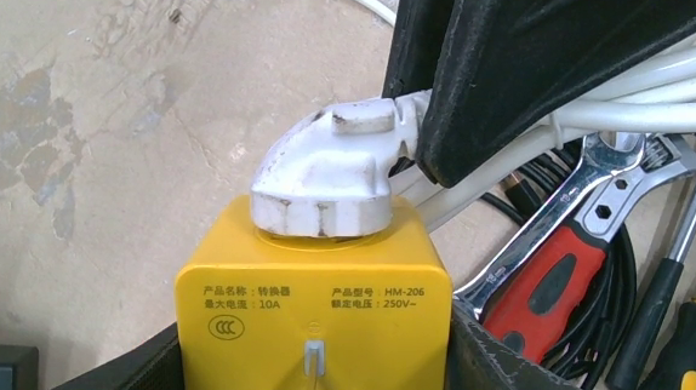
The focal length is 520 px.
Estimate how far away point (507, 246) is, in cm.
29.9
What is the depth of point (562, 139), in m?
0.136
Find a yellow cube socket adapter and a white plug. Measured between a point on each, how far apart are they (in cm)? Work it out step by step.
Yellow cube socket adapter: at (313, 339), depth: about 11.2 cm
White plug: at (325, 176), depth: about 11.4 cm
Gap across the image: about 3.5 cm
Depth gap = 11.4 - 11.2 = 0.2 cm
Straight-line distance = sqrt(gap across the image^2 + depth gap^2) = sqrt(3.5^2 + 0.2^2) = 3.5 cm
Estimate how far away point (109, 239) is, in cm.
31.2
